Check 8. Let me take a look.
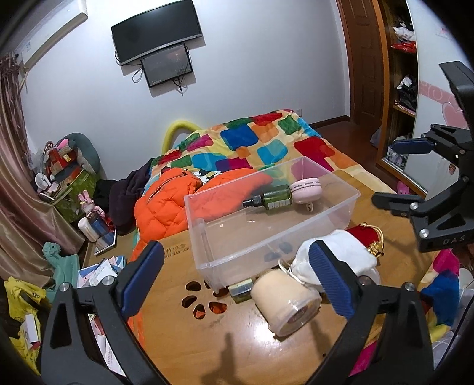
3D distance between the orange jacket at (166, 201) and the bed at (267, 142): 55.5cm
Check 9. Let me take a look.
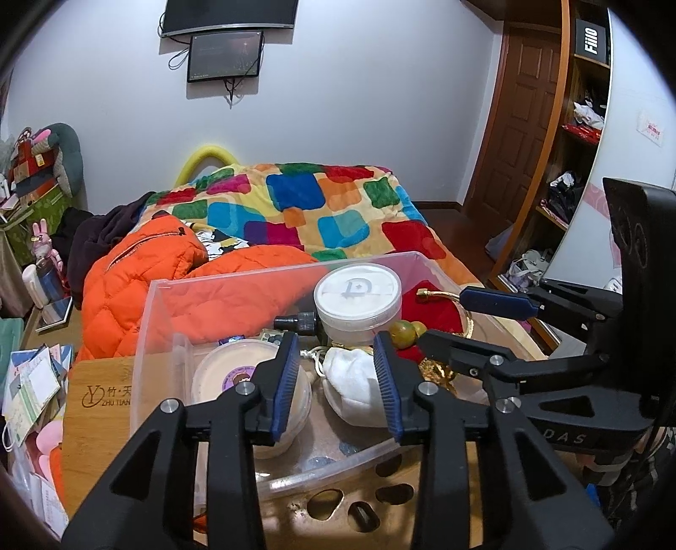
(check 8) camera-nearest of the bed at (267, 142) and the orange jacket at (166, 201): the orange jacket
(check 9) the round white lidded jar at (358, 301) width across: 5.9cm
